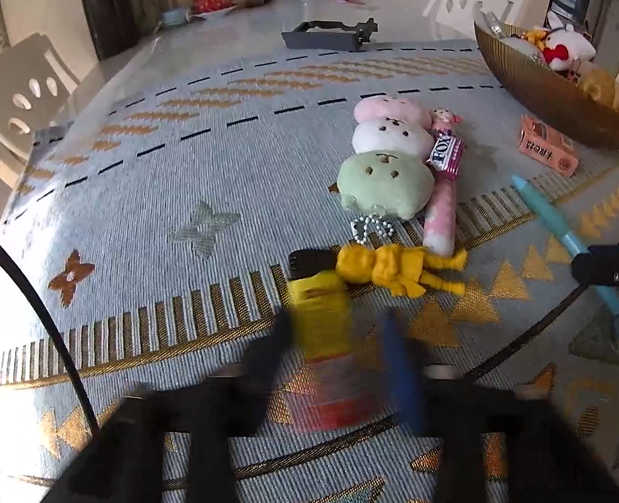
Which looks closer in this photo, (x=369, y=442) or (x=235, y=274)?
(x=369, y=442)

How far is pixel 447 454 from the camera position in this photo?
5.0 cm

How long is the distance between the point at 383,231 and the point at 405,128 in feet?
0.21

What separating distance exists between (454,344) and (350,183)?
0.09m

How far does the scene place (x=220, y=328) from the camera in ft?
0.42

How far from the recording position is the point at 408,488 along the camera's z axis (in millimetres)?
86

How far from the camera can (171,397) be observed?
71 mm

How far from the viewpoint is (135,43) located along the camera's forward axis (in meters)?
0.50

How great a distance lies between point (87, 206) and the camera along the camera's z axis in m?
0.18

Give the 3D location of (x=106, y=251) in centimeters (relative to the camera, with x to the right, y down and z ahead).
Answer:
(-12.8, 0.1, 15.7)

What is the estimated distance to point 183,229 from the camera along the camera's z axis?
0.16 m

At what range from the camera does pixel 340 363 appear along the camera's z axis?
0.366 ft

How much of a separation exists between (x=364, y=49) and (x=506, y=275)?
331 mm

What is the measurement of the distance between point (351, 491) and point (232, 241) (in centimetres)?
13.1

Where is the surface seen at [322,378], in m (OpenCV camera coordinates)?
(0.004, 0.050, 0.111)

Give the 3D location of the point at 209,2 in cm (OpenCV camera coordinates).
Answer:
(-25.1, -57.7, 49.2)

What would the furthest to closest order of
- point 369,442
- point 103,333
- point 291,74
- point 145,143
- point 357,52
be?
point 357,52
point 291,74
point 145,143
point 103,333
point 369,442

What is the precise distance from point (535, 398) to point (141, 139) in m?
0.30

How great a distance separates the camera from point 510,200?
16.4cm

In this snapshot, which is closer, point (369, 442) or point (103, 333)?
point (369, 442)

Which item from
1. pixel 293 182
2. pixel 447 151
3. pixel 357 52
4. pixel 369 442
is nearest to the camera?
pixel 369 442

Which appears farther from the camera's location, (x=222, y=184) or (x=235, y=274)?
(x=222, y=184)

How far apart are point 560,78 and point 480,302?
20.6 centimetres
